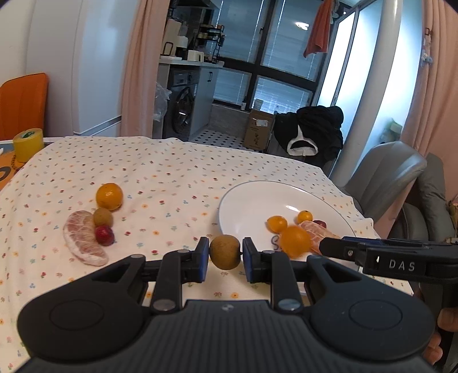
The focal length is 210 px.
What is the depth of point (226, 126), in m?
2.763
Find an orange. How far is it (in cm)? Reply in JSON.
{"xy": [108, 196], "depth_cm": 24.9}
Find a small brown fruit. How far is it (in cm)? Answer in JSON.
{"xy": [103, 216], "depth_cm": 22.5}
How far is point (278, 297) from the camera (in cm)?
6.4
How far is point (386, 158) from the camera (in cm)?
92.6
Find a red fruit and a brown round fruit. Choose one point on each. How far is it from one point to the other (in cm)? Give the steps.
Red fruit: at (104, 235), depth ≈ 20.8 cm
Brown round fruit: at (225, 252), depth ≈ 13.5 cm
Difference across the image ≈ 13.6 cm
Depth difference = 20.8 − 13.5 = 7.3 cm
Straight-line distance = √(difference across the image² + depth difference²) = √(13.6² + 7.3²) = 15.4 cm
